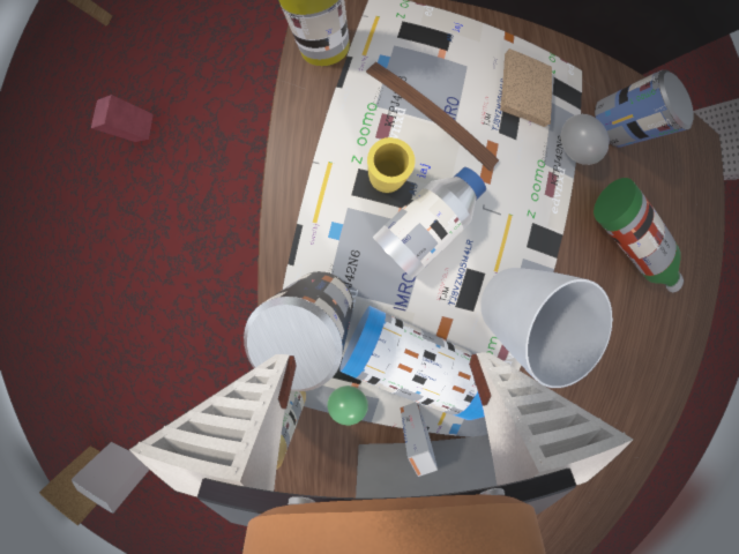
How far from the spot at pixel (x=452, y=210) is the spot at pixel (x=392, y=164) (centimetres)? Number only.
8
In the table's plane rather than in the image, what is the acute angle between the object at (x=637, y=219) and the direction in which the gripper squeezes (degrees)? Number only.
32
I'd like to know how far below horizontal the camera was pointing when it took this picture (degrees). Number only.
81
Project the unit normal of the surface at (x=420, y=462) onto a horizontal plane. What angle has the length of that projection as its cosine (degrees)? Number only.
90
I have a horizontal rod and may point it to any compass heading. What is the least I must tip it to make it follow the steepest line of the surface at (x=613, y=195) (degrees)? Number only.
90
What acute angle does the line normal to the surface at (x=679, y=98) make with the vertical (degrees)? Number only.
0
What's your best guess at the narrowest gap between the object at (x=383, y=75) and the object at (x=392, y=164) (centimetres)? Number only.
6
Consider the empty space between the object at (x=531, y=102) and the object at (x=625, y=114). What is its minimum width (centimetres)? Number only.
7
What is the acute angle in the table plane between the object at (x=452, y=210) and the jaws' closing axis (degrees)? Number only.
44
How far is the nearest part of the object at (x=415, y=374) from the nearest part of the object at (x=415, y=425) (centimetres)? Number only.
2
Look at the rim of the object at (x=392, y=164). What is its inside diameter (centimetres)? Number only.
3
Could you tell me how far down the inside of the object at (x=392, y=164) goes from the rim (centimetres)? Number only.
6
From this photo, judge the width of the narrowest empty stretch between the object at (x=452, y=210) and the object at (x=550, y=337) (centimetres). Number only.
6
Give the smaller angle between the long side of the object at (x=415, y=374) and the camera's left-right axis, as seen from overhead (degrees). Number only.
26
